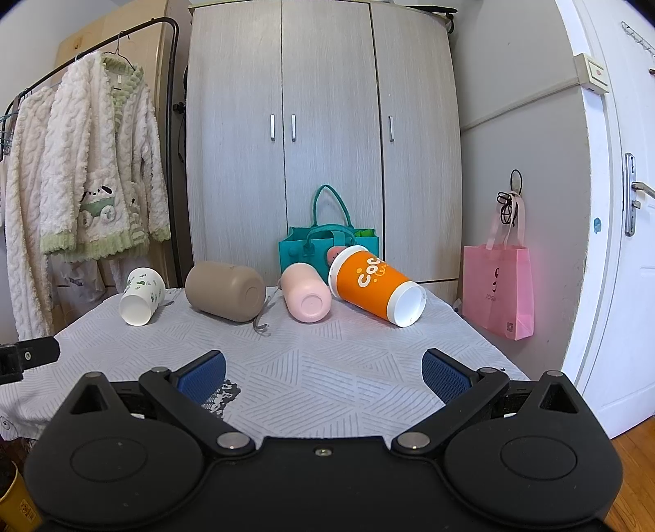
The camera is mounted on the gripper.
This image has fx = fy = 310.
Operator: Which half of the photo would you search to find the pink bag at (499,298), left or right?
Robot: right
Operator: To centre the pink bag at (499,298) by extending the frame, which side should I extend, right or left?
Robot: right
